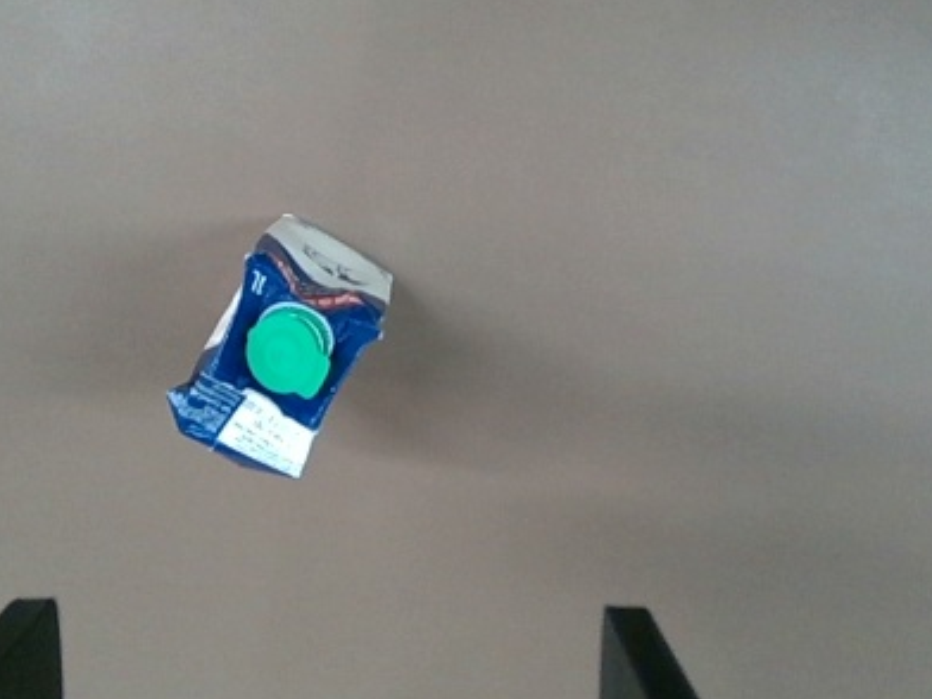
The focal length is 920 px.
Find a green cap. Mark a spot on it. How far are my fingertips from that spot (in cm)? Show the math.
Where the fingertips would meet: pixel (340, 628), depth ≈ 16.4 cm
Green cap: pixel (291, 336), depth ≈ 35.2 cm
Ahead = object depth − fingertip depth = 35.2 − 16.4 = 18.8 cm
Right of the fingertips ≈ -3.1 cm
Down from the fingertips ≈ -4.3 cm
Total distance = √(ahead² + right² + down²) = √(18.8² + (-3.1)² + (-4.3)²) = 19.5 cm
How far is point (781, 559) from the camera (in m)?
0.568
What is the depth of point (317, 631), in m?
0.578
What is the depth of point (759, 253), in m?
0.542
